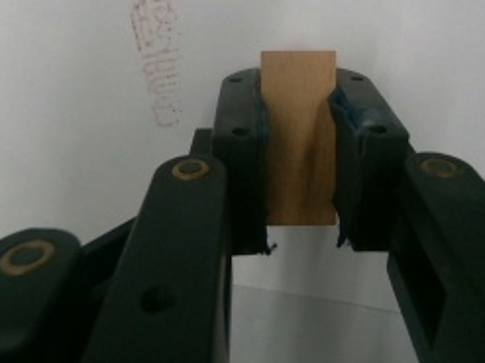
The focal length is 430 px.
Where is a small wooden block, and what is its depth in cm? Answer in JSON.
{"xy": [297, 81], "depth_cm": 9.3}
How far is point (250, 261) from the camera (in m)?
0.110
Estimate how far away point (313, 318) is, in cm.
11.1
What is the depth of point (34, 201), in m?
0.110
